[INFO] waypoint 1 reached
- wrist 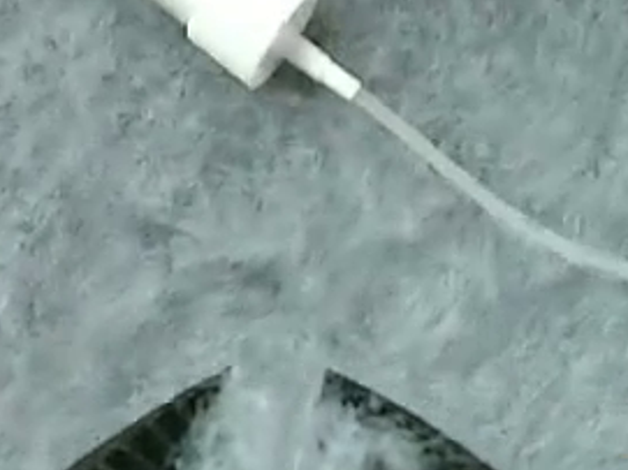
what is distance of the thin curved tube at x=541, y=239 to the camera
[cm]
22.1
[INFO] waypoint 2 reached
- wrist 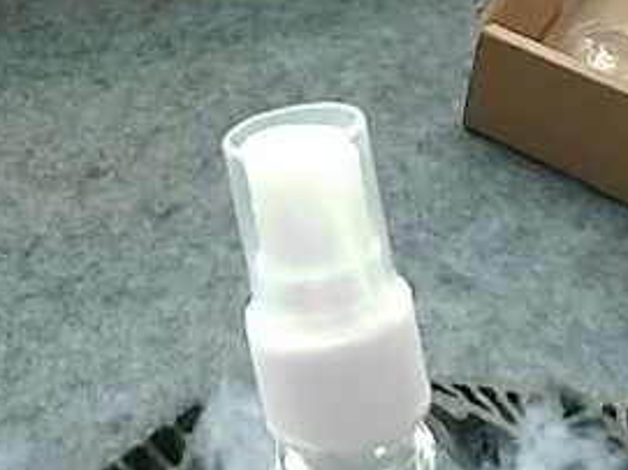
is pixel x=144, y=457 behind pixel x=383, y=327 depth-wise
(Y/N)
N
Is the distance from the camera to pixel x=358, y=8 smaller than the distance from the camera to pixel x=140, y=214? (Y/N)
N
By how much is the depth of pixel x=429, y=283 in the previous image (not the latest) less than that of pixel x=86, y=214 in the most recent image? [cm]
8.7
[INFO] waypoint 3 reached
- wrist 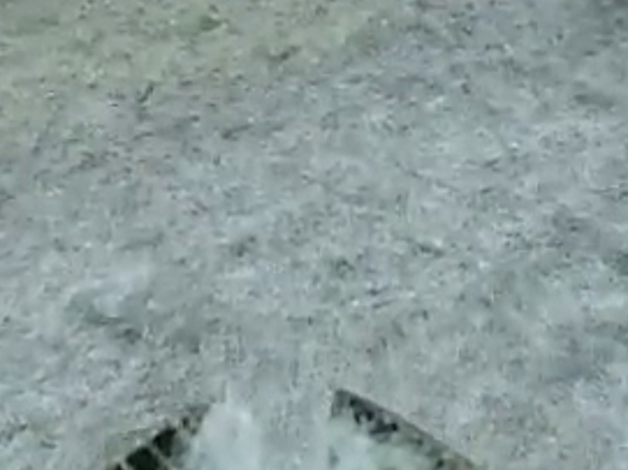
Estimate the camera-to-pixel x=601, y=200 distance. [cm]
25.9
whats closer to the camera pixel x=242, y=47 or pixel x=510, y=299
pixel x=510, y=299
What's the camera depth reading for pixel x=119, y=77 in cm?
30.0
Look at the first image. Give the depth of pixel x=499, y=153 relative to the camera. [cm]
22.1
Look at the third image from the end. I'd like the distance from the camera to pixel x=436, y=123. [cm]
22.1
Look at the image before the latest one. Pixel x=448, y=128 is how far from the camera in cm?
34.1
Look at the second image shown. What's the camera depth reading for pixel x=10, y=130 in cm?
33.0
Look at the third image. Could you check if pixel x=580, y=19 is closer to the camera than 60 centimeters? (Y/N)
Y
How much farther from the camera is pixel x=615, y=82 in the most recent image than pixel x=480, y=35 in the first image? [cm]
6.7
